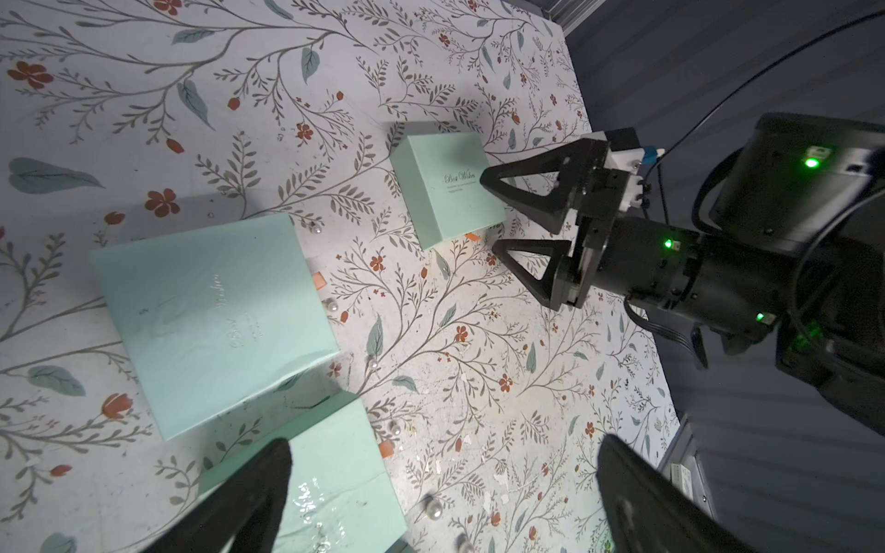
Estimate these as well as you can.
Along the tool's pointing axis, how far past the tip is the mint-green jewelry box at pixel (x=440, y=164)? 23.4 cm
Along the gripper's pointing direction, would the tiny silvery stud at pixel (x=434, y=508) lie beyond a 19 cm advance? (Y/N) N
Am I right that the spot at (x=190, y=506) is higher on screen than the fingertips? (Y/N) N
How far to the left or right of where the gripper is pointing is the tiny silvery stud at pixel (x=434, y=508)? left 0.5 cm
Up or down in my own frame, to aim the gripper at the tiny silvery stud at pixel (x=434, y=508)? down
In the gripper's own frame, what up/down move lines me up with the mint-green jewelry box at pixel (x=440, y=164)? up 4.6 cm
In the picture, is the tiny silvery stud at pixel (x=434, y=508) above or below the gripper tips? below
